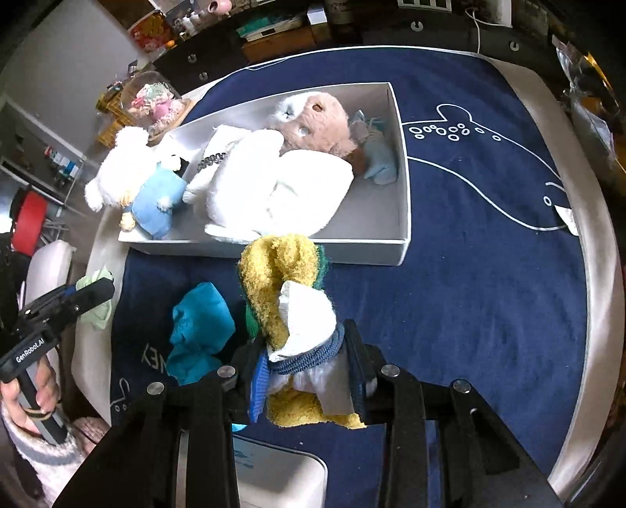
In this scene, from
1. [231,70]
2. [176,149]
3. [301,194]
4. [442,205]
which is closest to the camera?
[301,194]

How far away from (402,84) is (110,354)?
549 millimetres

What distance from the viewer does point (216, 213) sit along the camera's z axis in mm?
138

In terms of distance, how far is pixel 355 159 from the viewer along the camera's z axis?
0.173 meters

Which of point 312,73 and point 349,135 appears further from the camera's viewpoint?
point 312,73

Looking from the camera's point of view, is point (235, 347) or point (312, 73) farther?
point (312, 73)

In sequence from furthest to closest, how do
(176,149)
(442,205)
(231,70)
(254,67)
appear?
(231,70) → (254,67) → (176,149) → (442,205)

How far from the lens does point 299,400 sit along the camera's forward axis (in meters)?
0.096

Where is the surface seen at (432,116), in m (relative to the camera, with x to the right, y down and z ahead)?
(0.140, -0.164, 0.201)

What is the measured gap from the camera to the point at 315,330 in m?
0.088

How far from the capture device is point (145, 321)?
0.235 meters

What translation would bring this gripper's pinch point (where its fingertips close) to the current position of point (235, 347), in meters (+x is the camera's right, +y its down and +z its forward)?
(-0.060, 0.034, 0.061)

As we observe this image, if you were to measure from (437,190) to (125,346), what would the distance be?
0.394 metres

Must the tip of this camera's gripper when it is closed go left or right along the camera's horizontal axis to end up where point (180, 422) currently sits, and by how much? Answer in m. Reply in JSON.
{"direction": "left", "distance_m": 0.043}

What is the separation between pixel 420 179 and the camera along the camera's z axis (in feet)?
0.611

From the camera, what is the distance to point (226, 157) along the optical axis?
0.128 metres

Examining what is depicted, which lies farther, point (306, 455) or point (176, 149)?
point (176, 149)

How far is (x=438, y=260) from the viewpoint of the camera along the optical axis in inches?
6.44

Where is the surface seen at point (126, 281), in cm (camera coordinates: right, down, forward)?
(-24.5, 2.4, 26.2)

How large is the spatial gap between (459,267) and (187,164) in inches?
13.55

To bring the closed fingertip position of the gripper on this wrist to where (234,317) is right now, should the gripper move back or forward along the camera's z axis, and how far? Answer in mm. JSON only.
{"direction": "forward", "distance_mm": 71}

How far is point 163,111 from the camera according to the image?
325mm

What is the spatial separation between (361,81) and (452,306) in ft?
0.974

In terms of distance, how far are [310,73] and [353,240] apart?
1.048 ft

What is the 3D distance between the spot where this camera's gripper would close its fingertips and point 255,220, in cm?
7.3

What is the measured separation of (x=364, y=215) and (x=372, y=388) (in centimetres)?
14.8

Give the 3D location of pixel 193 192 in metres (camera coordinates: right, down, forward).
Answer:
(-0.102, -0.066, 0.194)
